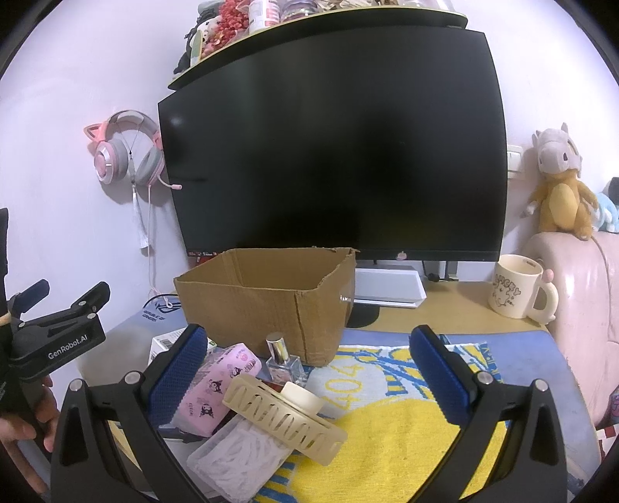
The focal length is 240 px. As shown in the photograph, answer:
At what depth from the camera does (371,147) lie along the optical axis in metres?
0.29

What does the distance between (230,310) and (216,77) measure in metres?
0.38

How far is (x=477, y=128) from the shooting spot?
22.6 cm

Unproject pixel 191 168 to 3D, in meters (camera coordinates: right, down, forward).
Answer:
(-0.225, -0.170, 0.395)

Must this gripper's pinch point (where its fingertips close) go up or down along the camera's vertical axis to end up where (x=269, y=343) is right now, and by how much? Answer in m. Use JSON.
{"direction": "down", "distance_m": 0.046}

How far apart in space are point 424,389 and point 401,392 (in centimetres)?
2.7

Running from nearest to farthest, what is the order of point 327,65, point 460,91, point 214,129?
point 460,91 → point 327,65 → point 214,129

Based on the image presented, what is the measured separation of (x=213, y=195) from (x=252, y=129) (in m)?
0.14

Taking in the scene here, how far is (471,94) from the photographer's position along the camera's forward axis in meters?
0.21

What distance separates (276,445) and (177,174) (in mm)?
479

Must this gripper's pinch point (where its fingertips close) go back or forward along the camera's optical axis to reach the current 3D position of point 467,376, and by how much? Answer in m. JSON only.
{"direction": "back", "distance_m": 0.069}

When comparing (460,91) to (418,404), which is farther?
(460,91)

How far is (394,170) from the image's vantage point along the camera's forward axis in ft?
0.97

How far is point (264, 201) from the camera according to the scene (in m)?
0.38

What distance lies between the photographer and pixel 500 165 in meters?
0.23

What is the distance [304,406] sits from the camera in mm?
185

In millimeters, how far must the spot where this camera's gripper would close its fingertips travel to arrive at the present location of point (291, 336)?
131

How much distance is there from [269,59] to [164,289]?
570mm

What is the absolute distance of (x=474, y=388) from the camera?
0.05 meters

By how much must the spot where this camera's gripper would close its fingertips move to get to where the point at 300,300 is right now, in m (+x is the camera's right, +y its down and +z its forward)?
(-0.009, 0.004, 0.097)

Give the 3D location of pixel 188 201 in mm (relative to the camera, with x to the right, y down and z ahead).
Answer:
(-243, -114, 430)

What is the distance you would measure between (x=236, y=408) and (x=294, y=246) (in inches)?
10.79

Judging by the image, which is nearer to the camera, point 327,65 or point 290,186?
point 327,65

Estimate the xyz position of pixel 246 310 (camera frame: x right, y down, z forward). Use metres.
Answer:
(-0.070, 0.059, 0.256)

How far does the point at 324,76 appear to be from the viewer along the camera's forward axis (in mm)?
263

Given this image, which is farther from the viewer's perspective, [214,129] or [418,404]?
[214,129]

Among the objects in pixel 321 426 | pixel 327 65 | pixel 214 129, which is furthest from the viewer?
pixel 214 129
